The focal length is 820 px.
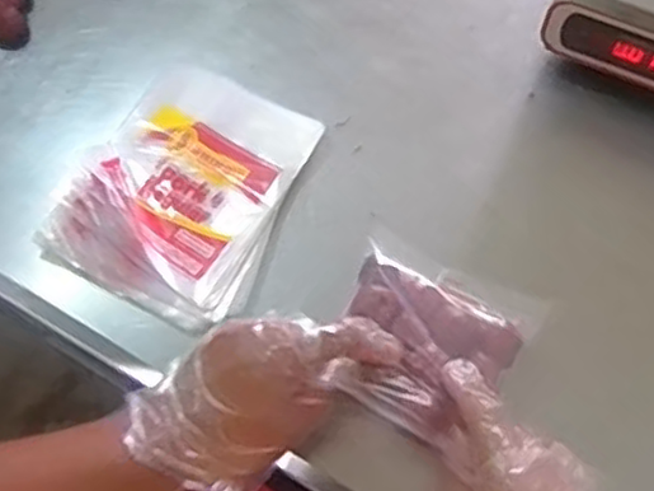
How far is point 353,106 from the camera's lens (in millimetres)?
717

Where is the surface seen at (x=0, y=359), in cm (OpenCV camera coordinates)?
(-55.9, 19.0, 146.1)

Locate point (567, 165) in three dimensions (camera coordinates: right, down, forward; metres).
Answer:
(0.208, -0.069, 0.703)

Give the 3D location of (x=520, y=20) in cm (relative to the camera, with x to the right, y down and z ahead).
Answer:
(17.8, -20.6, 73.3)

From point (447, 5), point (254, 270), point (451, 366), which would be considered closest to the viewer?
point (451, 366)

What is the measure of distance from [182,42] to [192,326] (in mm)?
266

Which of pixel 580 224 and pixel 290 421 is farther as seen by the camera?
pixel 580 224

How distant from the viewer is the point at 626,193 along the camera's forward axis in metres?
0.701

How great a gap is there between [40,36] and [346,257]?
36.4 cm

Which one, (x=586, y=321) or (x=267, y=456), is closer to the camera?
(x=267, y=456)

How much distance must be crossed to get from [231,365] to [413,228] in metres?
0.213

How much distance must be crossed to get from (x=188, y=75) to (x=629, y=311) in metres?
0.428

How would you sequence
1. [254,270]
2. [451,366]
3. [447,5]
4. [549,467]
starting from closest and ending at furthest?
1. [549,467]
2. [451,366]
3. [254,270]
4. [447,5]

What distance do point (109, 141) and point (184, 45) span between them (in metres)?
0.117

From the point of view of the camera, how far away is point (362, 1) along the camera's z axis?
0.750 m

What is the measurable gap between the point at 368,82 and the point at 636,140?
0.794 feet

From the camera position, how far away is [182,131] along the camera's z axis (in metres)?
0.704

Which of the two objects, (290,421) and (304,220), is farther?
(304,220)

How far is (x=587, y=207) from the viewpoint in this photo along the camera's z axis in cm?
69.8

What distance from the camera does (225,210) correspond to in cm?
67.7

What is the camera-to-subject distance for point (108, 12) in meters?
0.771

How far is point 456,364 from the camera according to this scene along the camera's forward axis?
579 mm

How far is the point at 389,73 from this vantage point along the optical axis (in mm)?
723
